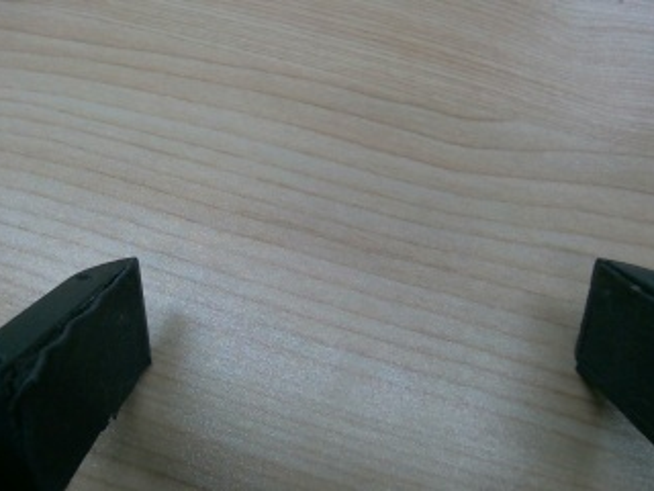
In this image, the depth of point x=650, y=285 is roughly 7 cm.
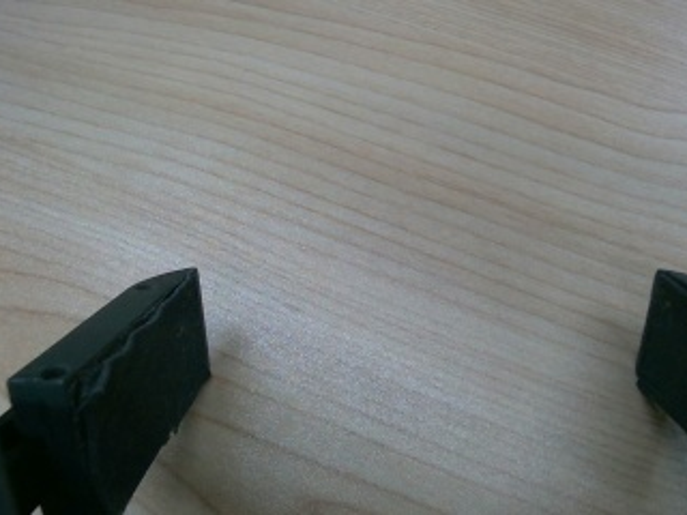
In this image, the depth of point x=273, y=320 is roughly 10 cm.
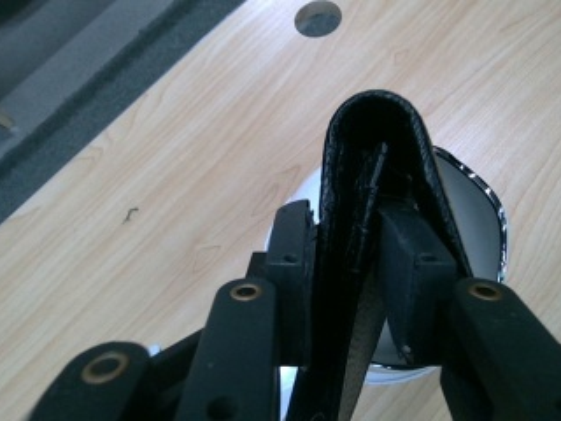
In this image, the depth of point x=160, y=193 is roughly 36 cm.
